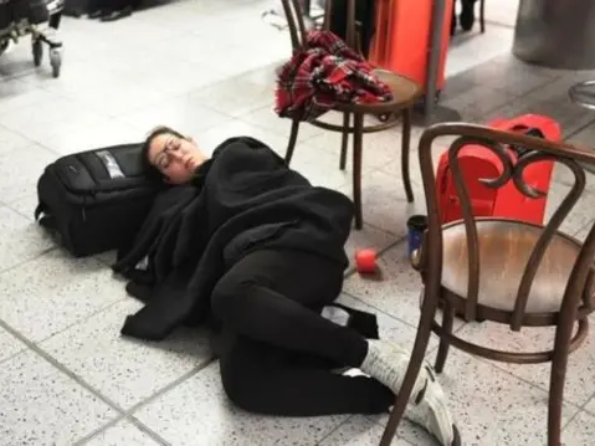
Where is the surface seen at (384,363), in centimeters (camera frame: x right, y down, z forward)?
(20, 32, 188)

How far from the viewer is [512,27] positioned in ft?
16.3

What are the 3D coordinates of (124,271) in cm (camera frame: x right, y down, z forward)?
(-52, 15, 247)

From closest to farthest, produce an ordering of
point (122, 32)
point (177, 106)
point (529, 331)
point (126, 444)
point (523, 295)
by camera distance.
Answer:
point (523, 295) → point (126, 444) → point (529, 331) → point (177, 106) → point (122, 32)

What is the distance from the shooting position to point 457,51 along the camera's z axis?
4.53 metres

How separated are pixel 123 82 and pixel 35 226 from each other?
146cm

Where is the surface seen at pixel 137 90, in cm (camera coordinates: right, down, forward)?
(-77, -64, 393)

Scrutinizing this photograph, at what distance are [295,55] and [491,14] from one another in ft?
9.59

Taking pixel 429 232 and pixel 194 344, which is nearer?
pixel 429 232

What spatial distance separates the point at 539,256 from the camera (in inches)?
57.5

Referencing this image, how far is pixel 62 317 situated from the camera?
231 cm

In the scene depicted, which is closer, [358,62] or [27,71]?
[358,62]

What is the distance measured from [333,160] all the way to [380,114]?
0.61 meters

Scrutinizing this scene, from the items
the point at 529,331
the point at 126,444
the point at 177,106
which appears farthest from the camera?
the point at 177,106

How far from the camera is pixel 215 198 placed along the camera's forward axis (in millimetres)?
2256

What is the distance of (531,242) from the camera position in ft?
5.79

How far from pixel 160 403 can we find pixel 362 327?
22.4 inches

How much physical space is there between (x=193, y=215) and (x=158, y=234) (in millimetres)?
192

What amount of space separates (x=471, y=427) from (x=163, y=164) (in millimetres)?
1214

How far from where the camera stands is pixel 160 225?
243cm

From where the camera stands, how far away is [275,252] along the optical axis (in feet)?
6.77

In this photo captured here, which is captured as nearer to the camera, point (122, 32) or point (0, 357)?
point (0, 357)

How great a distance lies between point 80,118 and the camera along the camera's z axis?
3.61m
